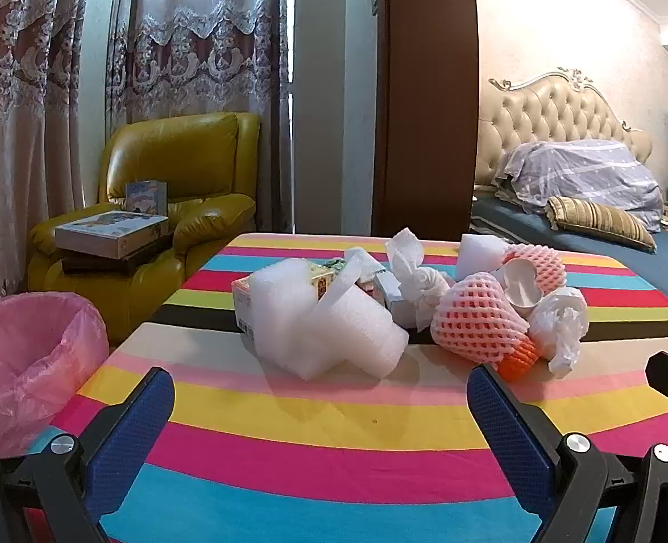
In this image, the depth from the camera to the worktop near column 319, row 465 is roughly 20 cm.
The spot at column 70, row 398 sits 23 cm from the camera.
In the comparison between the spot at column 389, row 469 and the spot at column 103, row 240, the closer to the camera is the spot at column 389, row 469.
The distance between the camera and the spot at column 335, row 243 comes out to 62 cm.
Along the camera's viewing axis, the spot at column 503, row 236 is 166 cm out.
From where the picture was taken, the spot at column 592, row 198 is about 150 cm away.
